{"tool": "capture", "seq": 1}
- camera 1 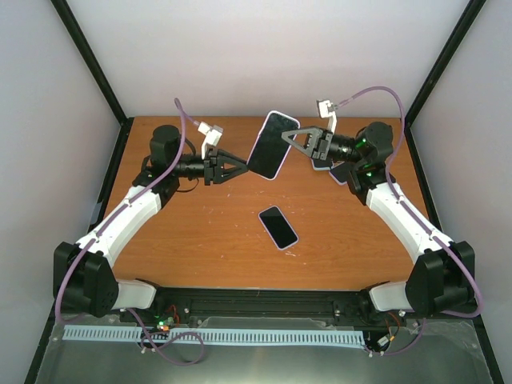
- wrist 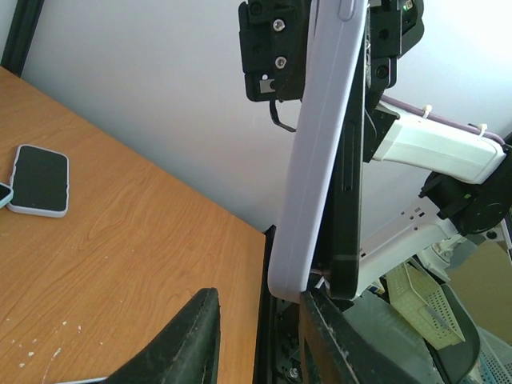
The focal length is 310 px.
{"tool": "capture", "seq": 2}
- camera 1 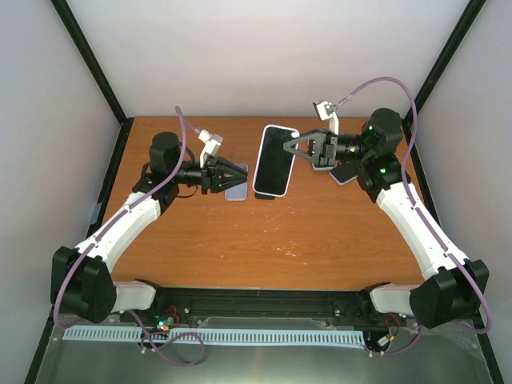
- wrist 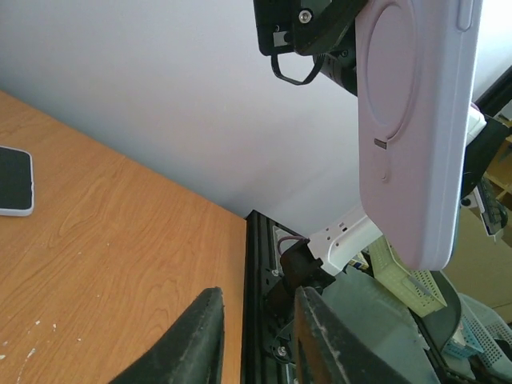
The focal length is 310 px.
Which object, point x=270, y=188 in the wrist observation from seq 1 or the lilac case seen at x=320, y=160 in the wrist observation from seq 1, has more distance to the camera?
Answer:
Point x=270, y=188 in the wrist observation from seq 1
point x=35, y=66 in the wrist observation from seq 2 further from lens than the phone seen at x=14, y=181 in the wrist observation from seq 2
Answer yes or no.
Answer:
Yes
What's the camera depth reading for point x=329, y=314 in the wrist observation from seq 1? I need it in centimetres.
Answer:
7.3 cm
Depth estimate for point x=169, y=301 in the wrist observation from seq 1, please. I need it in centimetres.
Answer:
47.9 cm
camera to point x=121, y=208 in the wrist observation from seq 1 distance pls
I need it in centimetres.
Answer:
56.2 cm
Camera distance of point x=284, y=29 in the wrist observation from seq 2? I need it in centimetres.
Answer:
20.2 cm
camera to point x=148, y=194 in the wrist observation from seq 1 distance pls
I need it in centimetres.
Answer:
63.7 cm
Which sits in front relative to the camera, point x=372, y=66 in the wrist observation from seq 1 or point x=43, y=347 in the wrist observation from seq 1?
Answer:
Point x=372, y=66 in the wrist observation from seq 1
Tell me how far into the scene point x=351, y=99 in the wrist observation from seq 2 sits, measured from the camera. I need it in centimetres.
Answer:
70.8 cm
